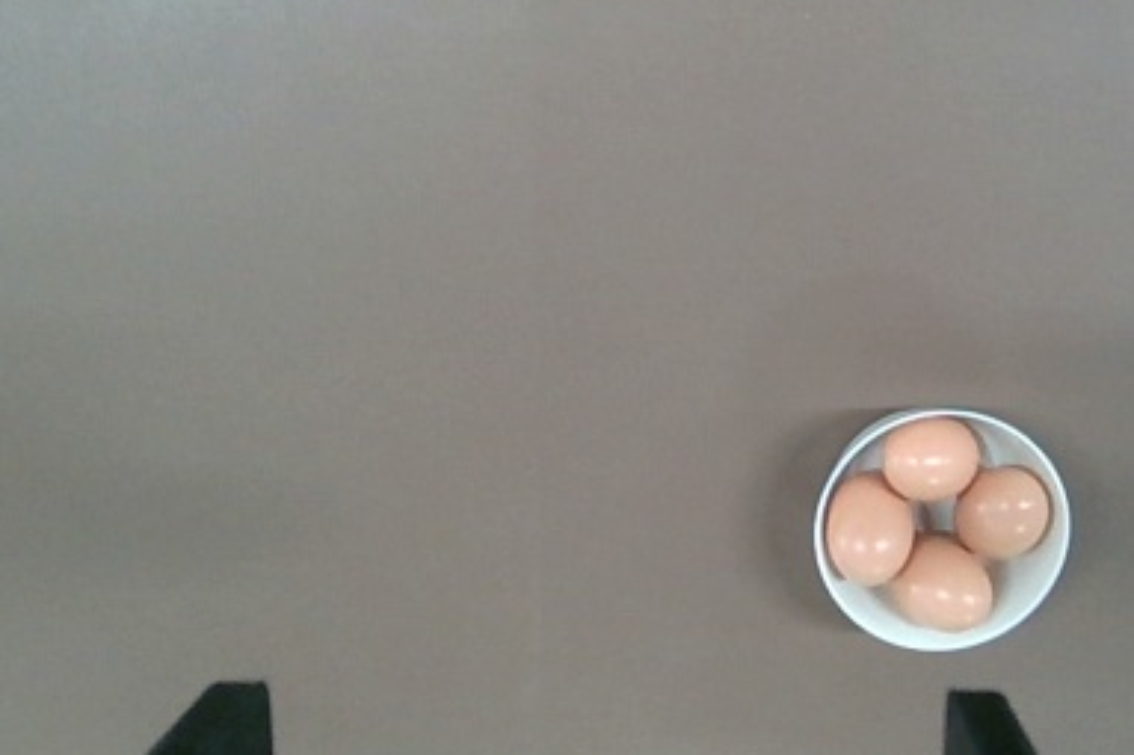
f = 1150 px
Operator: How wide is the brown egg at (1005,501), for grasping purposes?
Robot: 4.3 cm
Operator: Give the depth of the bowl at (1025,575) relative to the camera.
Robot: 54.5 cm
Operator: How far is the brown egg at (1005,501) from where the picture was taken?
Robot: 53.0 cm
